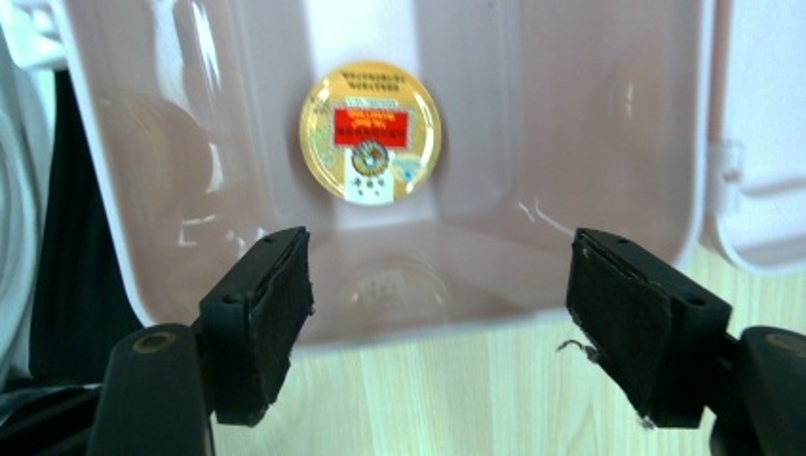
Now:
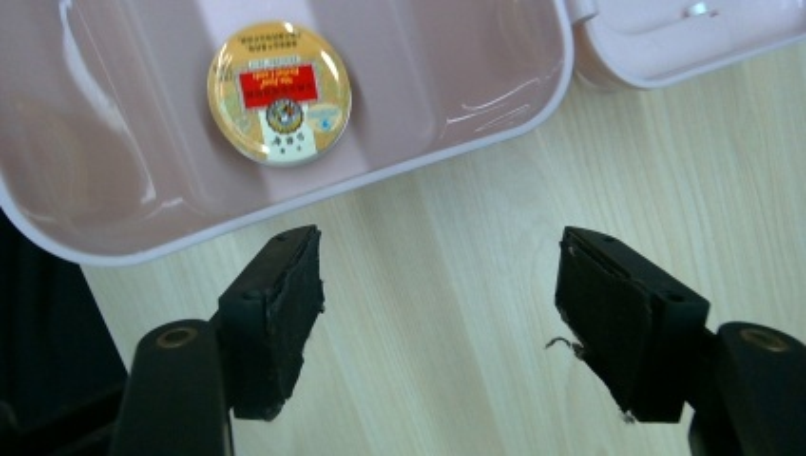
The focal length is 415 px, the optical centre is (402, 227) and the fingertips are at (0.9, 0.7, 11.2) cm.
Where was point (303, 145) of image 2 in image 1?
[381, 191]
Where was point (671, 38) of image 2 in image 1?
[795, 208]
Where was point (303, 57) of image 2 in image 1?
[401, 104]
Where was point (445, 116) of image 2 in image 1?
[519, 198]
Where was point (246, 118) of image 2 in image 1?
[332, 154]
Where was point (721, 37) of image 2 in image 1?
out of view
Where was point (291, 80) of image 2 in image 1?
[385, 125]
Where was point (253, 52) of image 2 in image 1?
[353, 89]
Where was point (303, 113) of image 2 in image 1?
[388, 159]
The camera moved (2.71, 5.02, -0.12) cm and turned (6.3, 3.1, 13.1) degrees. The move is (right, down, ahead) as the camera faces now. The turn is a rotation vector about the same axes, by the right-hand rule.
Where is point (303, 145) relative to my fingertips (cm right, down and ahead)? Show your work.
In image 1: (381, 191)
Lens distortion: small
Corrected for the turn = (381, 191) rotated by (-6.3, -3.1, -13.1) degrees = (356, 245)
Disparity in y = 245 - 145 = 100 px
Pixels from centre = 245 - 227 = 18 px
Depth = (focal length * move down - pixels from centre * move ahead) / disparity = (415 * 5.02 - 18 * (-0.12)) / 100 = (2083.3 - (-2.16)) / 100 = 2085.46 / 100 = 20.9 cm
Right of the camera = (x - centre x) * depth / focal length = (303 - 402) * 20.9 / 415 = -5.0 cm
Down from the camera = (y - centre y) * depth / focal length = (145 - 227) * 20.9 / 415 = -4.1 cm
From the fingertips = (right, down, depth) - fingertips = (-5.0, -4.1, 20.9) - (0.9, 0.7, 11.2) = (-5.9, -4.8, 9.7) cm
Is that point where the fingertips would close? no
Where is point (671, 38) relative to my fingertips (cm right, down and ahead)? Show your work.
In image 1: (795, 208)
Lens distortion: small
Corrected for the turn = (795, 208) rotated by (-6.3, -3.1, -13.1) degrees = (743, 172)
Disparity in y = 172 - 38 = 134 px
Pixels from centre = 172 - 227 = -55 px
Depth = (focal length * move down - pixels from centre * move ahead) / disparity = (415 * 5.02 - (-55) * (-0.12)) / 134 = (2083.3 - 6.6) / 134 = 2076.7 / 134 = 15.5 cm
Right of the camera = (x - centre x) * depth / focal length = (671 - 402) * 15.5 / 415 = 10.0 cm
Down from the camera = (y - centre y) * depth / focal length = (38 - 227) * 15.5 / 415 = -7.1 cm
From the fingertips = (right, down, depth) - fingertips = (10.0, -7.1, 15.5) - (0.9, 0.7, 11.2) = (9.1, -7.8, 4.3) cm
Is that point where the fingertips would close? no
